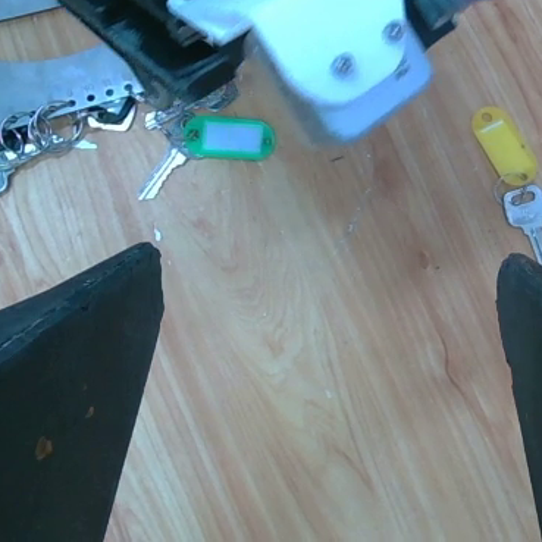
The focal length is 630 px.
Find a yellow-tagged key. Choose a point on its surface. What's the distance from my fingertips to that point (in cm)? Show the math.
Where the fingertips would meet: pixel (328, 262), depth ≈ 14.9 cm
Yellow-tagged key: pixel (504, 146), depth ≈ 34.9 cm
Forward = object depth − fingertip depth = 34.9 − 14.9 = 20.0 cm
Right of the fingertips ≈ 9.0 cm
Down from the fingertips ≈ -4.0 cm
Distance = √(forward² + right² + down²) = √(20.0² + 9.0² + (-4.0)²) = 22.3 cm
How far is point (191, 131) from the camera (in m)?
0.34
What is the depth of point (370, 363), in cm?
32.6
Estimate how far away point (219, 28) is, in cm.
17.3
